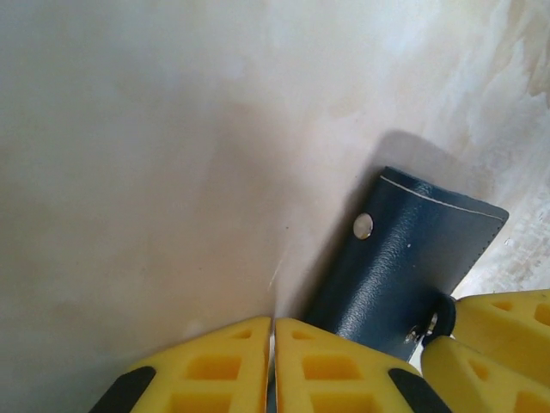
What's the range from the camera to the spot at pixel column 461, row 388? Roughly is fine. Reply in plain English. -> 88 mm, roughly.
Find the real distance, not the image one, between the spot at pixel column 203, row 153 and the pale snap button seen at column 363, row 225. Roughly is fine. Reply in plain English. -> That's roughly 49 mm.
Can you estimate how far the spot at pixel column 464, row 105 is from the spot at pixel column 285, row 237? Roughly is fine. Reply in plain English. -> Just about 68 mm.
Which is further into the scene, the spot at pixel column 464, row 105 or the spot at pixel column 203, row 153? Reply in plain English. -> The farther one is the spot at pixel column 464, row 105.
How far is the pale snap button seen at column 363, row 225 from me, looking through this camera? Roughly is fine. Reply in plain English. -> 87 mm.
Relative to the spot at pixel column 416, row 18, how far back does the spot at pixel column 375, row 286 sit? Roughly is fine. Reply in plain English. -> It's 21 mm deeper.
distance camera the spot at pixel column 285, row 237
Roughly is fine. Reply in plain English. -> Roughly 79 mm from the viewpoint.
